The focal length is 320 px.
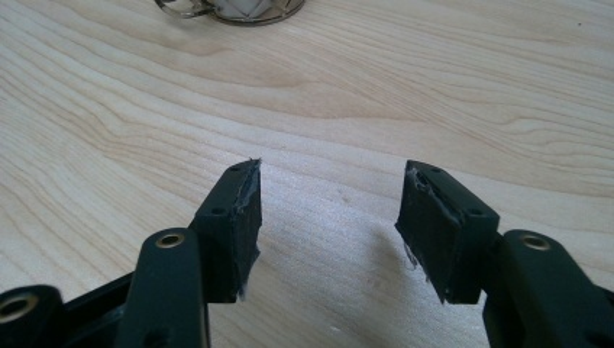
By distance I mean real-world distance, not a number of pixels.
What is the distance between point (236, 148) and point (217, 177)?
1.6 centimetres

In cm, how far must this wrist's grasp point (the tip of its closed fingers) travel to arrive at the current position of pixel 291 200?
2.0

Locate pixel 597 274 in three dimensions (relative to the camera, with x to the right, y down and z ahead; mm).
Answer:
(102, 35, 110)

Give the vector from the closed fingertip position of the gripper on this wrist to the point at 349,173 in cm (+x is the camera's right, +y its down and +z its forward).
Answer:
(0.9, -0.7, 1.9)

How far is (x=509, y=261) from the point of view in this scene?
63 millimetres

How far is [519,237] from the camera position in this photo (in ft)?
0.220

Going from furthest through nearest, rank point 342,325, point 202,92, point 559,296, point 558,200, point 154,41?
point 154,41
point 202,92
point 558,200
point 342,325
point 559,296

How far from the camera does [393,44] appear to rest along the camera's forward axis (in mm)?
176

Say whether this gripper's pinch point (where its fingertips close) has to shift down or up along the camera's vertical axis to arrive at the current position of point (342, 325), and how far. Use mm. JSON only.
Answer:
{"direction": "down", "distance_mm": 43}

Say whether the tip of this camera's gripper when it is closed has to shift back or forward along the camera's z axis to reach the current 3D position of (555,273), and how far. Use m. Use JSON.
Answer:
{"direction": "back", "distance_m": 0.055}

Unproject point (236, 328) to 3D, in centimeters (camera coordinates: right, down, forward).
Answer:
(-2.3, 5.0, 10.1)

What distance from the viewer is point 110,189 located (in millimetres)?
128

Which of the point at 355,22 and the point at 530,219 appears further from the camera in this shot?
the point at 355,22

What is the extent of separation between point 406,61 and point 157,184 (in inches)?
5.40

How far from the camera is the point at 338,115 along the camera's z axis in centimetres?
14.8

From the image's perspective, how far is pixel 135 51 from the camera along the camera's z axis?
173 mm

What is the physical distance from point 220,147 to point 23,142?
0.089 meters

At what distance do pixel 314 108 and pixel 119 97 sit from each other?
0.318 ft

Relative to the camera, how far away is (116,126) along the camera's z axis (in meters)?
0.145

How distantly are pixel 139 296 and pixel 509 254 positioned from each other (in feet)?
0.231

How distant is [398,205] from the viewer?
124mm

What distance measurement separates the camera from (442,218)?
0.251ft

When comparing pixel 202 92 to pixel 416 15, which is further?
pixel 416 15

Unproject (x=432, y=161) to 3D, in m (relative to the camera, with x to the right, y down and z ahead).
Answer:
(0.054, -0.005, 0.135)

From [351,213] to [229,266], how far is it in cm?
6.1

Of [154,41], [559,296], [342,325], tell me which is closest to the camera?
[559,296]

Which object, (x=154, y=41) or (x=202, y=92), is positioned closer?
(x=202, y=92)
